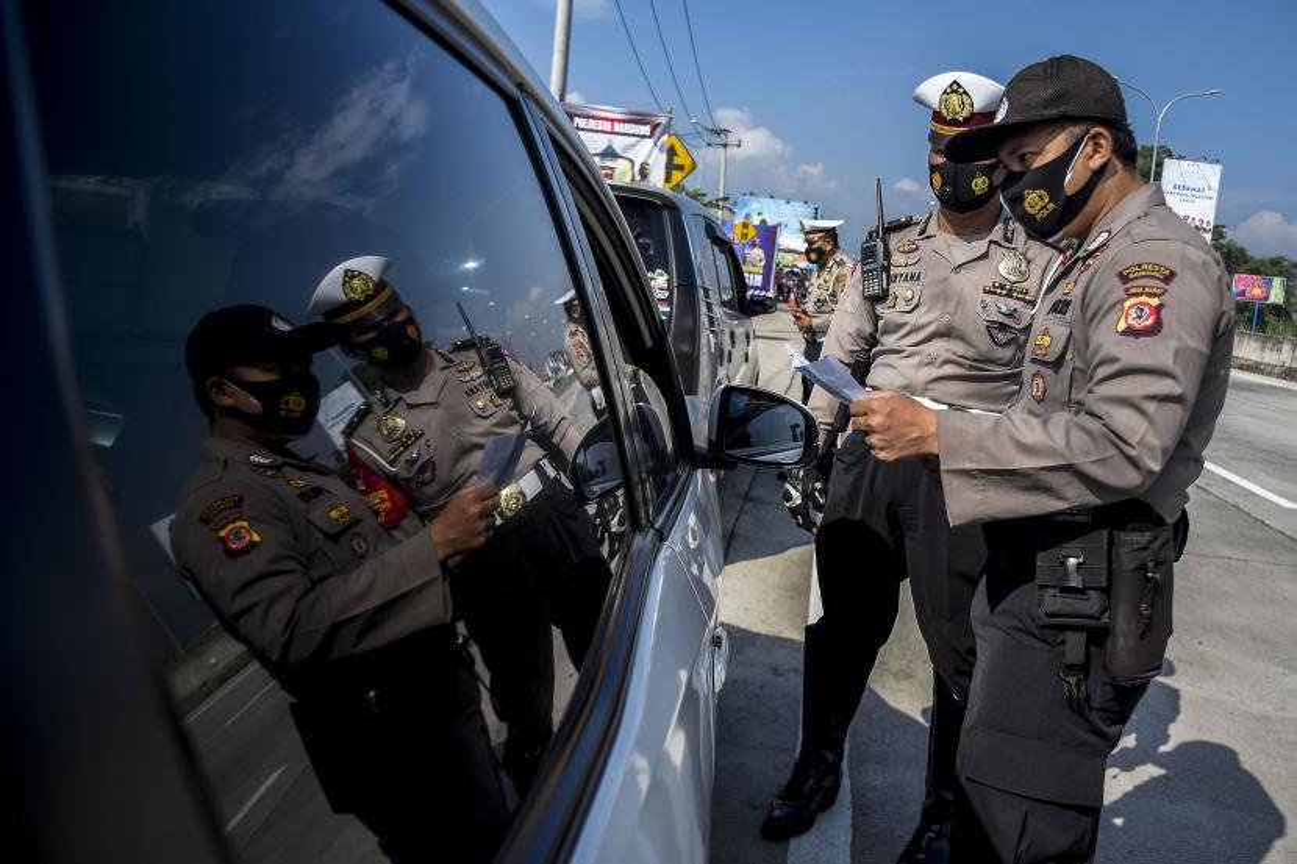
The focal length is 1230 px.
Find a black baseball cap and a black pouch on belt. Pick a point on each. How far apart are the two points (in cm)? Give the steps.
Black baseball cap: at (1044, 103), depth: about 194.1 cm
Black pouch on belt: at (1074, 594), depth: about 186.2 cm
Gap across the image: about 76.5 cm
Depth gap = 194.1 - 186.2 = 7.9 cm
Straight-line distance = sqrt(gap across the image^2 + depth gap^2) = sqrt(76.5^2 + 7.9^2) = 76.9 cm
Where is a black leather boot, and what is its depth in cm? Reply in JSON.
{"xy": [818, 735], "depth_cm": 260.7}
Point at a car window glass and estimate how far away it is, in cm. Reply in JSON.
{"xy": [652, 247], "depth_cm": 429.4}
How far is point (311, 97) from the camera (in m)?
1.177
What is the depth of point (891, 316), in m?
2.653
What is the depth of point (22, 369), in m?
0.960
